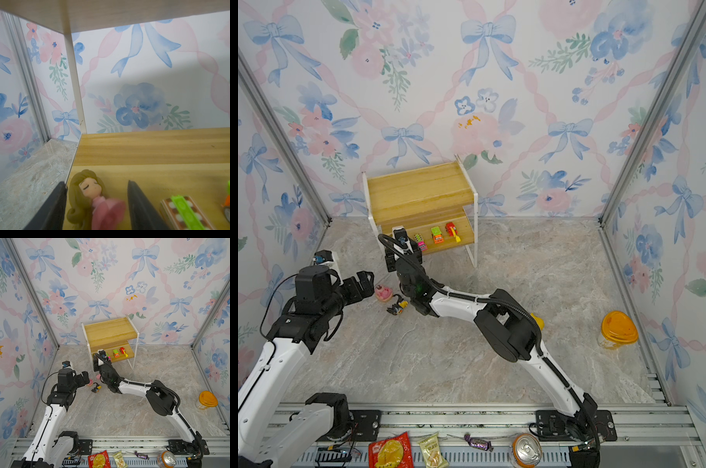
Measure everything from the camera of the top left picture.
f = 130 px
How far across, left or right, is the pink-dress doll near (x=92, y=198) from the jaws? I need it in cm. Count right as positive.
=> -0.3
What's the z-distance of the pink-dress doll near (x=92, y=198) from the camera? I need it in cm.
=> 11.2
